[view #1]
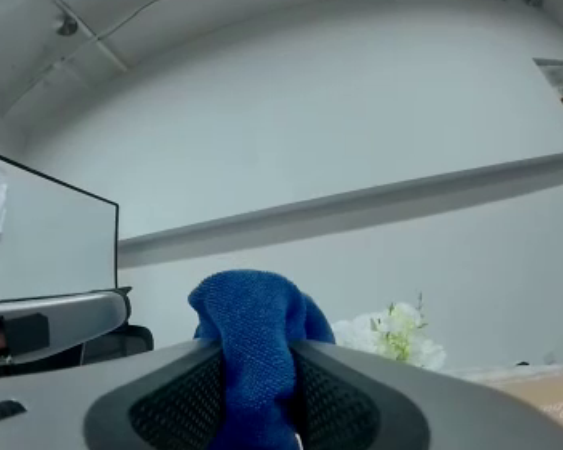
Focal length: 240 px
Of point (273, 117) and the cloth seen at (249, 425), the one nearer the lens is the cloth seen at (249, 425).
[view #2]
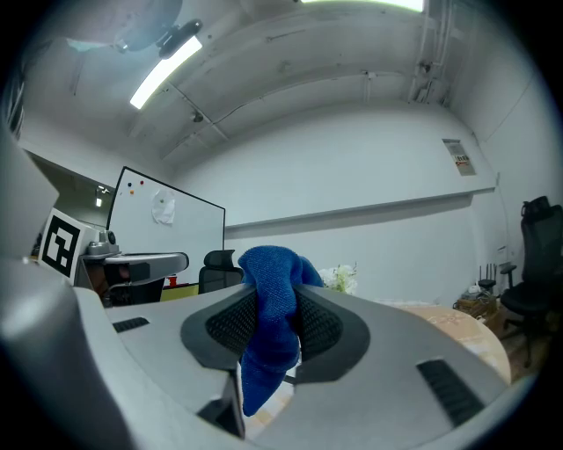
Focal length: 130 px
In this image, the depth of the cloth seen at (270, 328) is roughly 8.0 cm.
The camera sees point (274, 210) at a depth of 145.0 cm.
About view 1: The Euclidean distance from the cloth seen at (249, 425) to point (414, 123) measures 145.6 cm.
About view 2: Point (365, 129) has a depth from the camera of 131.7 cm.
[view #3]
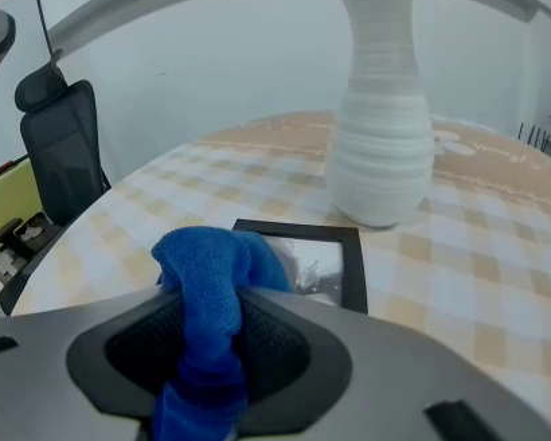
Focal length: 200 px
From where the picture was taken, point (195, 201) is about 24.5 cm away.
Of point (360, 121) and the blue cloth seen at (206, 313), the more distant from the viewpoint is point (360, 121).
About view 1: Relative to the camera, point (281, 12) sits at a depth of 161.5 cm.
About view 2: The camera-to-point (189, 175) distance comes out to 223.3 cm.
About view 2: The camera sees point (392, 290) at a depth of 97.2 cm.
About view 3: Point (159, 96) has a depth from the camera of 84.2 cm.
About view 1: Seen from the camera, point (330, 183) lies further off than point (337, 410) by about 110.3 cm.
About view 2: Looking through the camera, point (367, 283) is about 108.2 cm away.
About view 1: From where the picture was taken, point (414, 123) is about 117.2 cm away.
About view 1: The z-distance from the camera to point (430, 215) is 118.3 cm.
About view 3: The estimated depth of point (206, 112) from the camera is 93.2 cm.
